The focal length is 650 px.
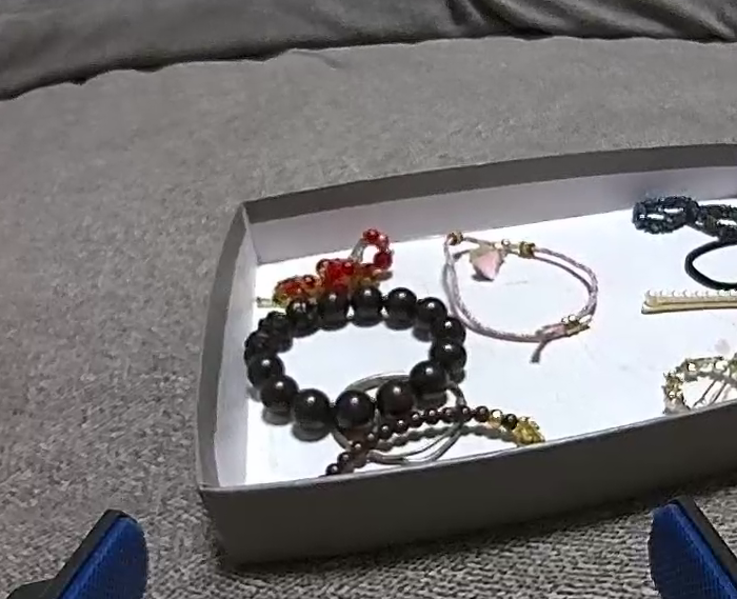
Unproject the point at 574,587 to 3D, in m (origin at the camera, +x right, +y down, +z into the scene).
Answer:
(0.055, 0.077, 0.156)

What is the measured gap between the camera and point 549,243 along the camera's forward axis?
0.317 meters

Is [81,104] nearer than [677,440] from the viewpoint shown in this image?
No

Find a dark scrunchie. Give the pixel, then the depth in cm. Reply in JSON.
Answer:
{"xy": [691, 216], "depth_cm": 31.3}

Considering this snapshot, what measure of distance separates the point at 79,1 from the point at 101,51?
13.3 cm

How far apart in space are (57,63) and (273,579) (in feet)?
2.555

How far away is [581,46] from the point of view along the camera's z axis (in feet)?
2.193

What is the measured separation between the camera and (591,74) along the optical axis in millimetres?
572

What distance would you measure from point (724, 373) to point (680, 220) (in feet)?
0.397

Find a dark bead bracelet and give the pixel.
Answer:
[356, 363]

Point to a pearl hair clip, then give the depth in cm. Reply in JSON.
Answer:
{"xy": [712, 300], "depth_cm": 25.6}

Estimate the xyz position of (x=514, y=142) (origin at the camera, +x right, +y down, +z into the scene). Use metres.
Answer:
(0.100, -0.110, 0.435)

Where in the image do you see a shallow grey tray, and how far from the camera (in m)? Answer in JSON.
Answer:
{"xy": [570, 482], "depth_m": 0.168}

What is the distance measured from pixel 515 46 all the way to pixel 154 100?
0.392 meters

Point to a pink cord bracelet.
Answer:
[522, 293]

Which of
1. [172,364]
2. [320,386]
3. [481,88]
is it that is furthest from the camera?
[481,88]

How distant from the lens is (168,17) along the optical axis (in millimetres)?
726

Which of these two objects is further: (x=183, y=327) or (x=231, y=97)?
(x=231, y=97)

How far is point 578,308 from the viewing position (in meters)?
0.268

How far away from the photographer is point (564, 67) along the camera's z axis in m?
0.594

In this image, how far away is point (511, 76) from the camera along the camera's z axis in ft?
1.886

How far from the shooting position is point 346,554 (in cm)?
17.5
